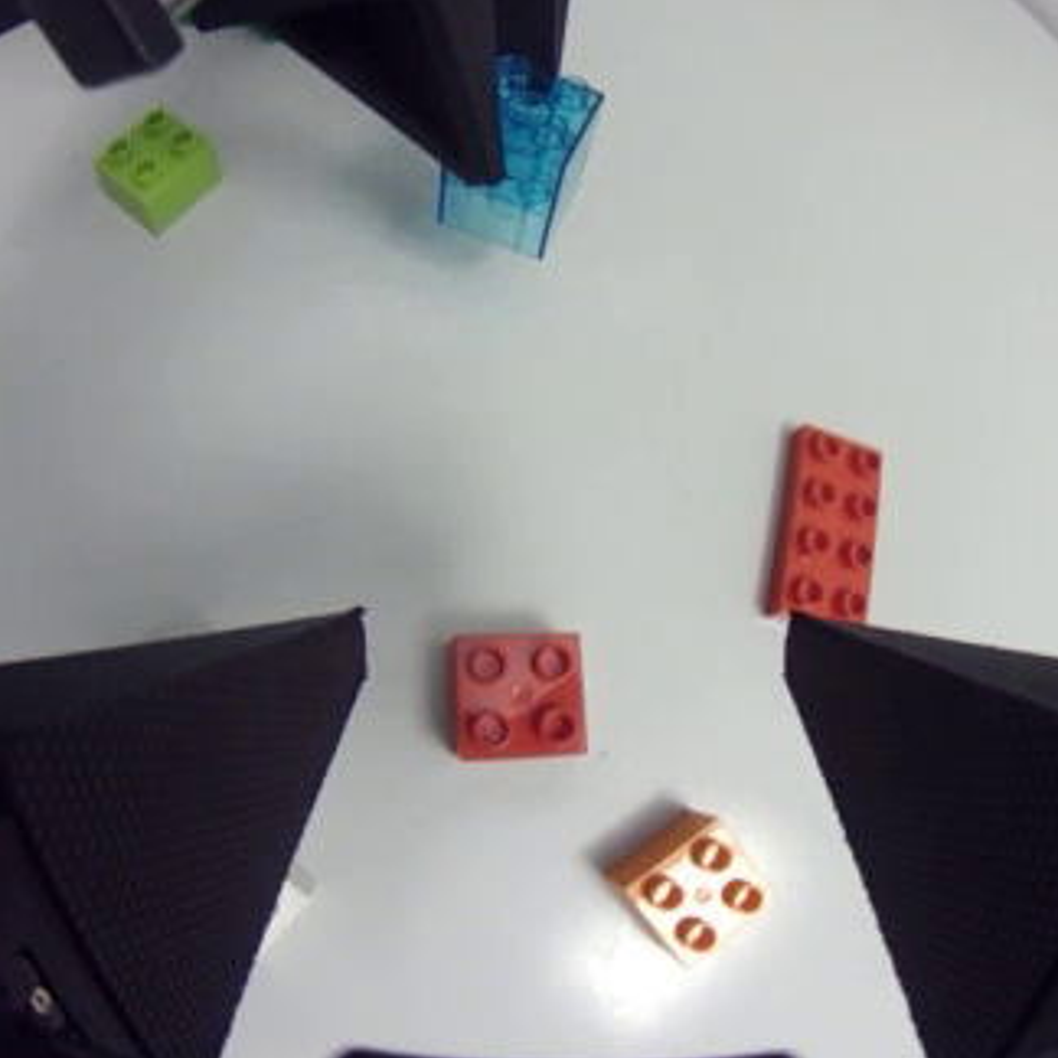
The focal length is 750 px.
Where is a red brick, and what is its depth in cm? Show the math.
Location: (517, 693)
Edges: (448, 700), (582, 691)
Apparent span = √((582 − 448)² + (700 − 691)²) = 134 px
Physical span ≈ 3.2 cm
Depth = focal length × physical span / apparent span = 750 × 3.2 / 134 = 17.9 cm
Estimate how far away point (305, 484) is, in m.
0.195
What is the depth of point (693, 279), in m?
0.253
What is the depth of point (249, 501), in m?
0.189
